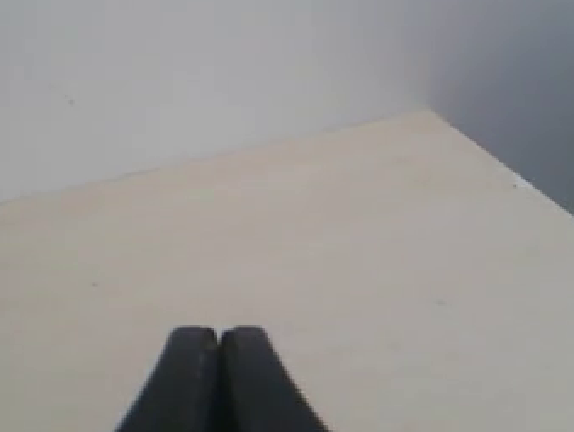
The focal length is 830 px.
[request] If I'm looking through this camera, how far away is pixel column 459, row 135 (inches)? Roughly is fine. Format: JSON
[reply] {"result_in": 30}
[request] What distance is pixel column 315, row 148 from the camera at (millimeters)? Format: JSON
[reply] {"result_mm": 737}
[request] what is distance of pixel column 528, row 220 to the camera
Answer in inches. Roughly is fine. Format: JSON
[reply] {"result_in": 25}
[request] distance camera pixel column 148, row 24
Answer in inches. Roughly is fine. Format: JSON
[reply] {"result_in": 25}
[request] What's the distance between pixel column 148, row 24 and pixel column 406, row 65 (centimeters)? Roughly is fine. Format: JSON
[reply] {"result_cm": 24}
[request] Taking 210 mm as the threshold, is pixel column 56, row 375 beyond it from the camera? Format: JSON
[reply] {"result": true}
